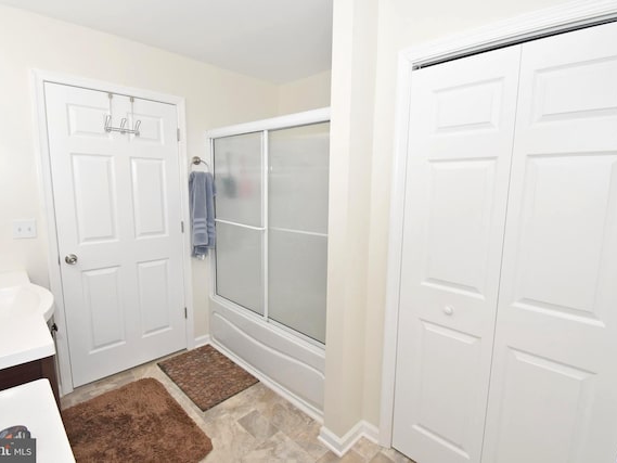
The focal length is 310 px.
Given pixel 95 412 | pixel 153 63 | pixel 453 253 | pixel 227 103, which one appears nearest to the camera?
pixel 453 253

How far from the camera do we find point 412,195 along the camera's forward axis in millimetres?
1541

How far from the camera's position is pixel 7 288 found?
1.65 meters

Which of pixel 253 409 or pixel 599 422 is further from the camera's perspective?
pixel 253 409

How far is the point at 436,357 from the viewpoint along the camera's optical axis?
5.09ft

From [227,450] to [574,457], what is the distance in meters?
1.62

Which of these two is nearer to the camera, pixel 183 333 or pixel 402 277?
pixel 402 277

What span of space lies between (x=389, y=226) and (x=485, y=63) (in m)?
0.80

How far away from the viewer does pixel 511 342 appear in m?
1.33

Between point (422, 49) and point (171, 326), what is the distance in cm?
268

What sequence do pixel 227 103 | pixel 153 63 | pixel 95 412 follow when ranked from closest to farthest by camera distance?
pixel 95 412 → pixel 153 63 → pixel 227 103

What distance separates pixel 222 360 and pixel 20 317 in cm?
161

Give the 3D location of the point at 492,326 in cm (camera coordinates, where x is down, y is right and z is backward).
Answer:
(42, 80, -138)

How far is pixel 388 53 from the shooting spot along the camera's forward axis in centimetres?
155

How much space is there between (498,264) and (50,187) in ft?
8.60

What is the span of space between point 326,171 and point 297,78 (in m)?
1.62

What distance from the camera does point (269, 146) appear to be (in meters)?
2.19

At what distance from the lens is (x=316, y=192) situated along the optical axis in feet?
6.37

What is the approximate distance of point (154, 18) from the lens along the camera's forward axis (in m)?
1.95

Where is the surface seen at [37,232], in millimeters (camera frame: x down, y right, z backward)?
(7, -1755, -2037)

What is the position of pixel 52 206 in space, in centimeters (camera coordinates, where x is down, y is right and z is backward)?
(-16, -168, -207)

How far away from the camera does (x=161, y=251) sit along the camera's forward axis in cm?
257

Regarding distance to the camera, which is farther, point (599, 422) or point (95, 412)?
point (95, 412)
